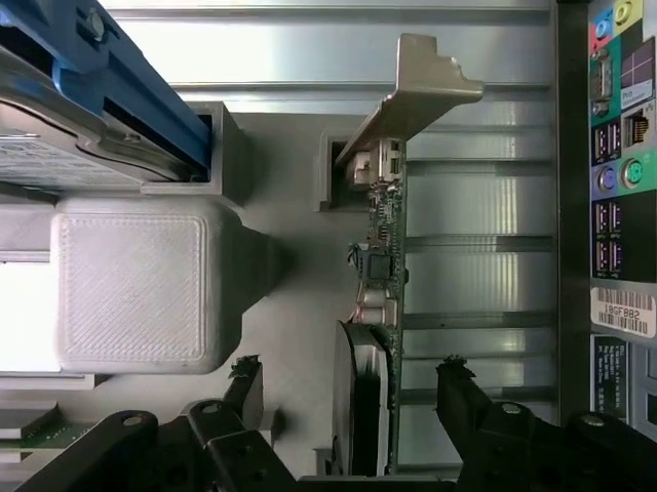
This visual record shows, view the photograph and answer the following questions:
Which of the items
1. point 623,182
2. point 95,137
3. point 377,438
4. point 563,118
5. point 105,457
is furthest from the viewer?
point 563,118

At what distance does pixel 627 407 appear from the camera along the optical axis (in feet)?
0.63

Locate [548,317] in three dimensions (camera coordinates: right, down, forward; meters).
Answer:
(0.115, 0.034, 0.208)

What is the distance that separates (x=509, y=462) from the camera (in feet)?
0.26

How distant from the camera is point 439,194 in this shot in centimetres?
20.9

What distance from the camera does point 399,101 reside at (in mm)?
89

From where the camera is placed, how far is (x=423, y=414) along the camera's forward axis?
0.21 m

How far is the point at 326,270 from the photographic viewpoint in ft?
0.67

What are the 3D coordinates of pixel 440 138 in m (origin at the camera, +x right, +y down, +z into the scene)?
(0.059, -0.058, 0.209)

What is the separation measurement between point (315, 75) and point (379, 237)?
0.367 ft

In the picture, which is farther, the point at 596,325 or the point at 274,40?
the point at 274,40

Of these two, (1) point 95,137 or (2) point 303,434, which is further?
(2) point 303,434

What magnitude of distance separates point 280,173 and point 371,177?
7.4cm

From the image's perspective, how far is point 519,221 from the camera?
0.684 ft

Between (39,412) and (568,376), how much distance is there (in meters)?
0.26

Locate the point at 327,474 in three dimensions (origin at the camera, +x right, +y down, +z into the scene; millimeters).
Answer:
(0, 104, 187)

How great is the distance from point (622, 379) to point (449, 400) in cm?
12.2

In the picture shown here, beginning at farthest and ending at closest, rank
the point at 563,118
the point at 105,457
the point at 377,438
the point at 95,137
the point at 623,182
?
the point at 563,118 > the point at 623,182 > the point at 377,438 > the point at 95,137 > the point at 105,457

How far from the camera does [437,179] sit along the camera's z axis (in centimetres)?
20.9

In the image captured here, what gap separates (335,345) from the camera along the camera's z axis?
7.65 inches

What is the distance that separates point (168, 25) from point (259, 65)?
52mm

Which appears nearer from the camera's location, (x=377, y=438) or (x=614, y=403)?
(x=377, y=438)
